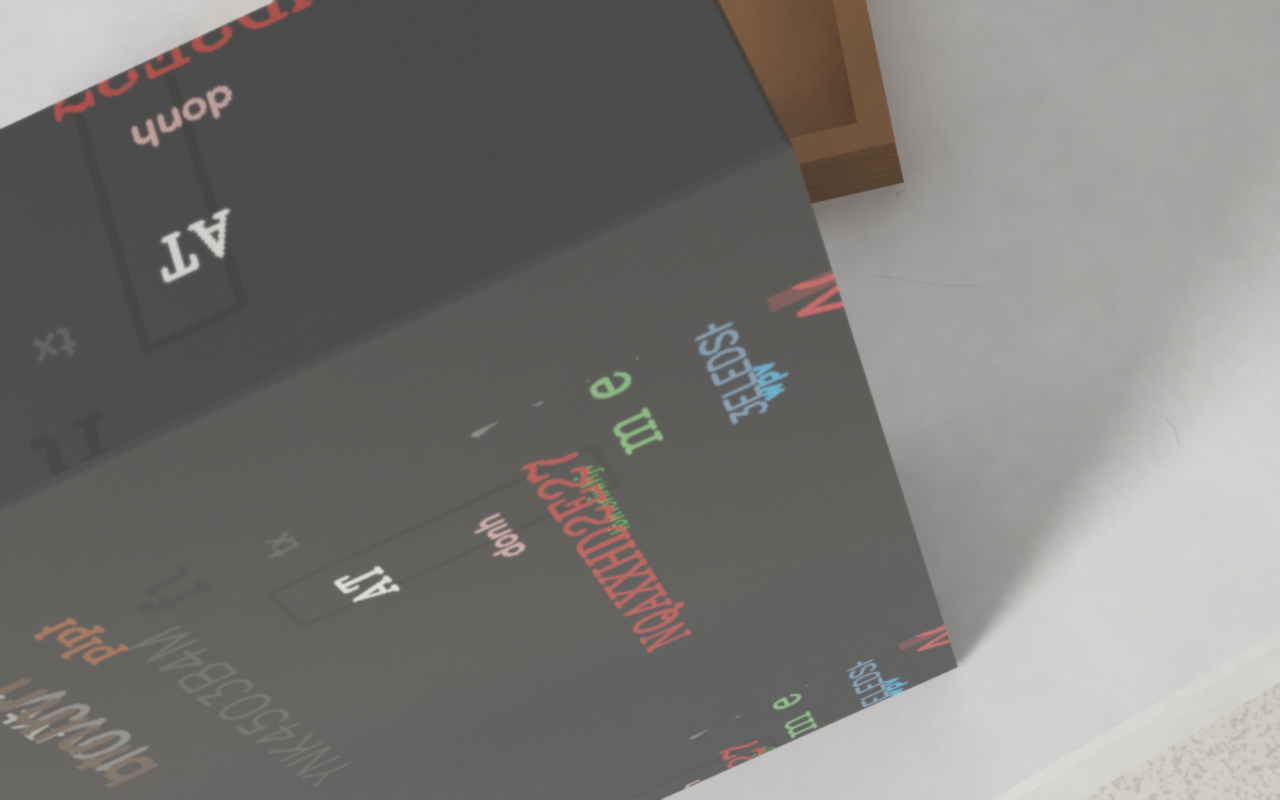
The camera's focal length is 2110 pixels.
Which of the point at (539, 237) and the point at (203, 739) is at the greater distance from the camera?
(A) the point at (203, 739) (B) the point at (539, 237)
A
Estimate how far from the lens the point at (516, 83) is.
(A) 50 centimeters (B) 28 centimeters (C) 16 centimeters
B
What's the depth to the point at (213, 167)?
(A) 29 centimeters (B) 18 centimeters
A
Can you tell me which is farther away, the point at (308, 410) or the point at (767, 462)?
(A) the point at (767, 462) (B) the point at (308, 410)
A
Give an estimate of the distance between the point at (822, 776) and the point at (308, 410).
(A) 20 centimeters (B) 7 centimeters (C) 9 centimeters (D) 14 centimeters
A
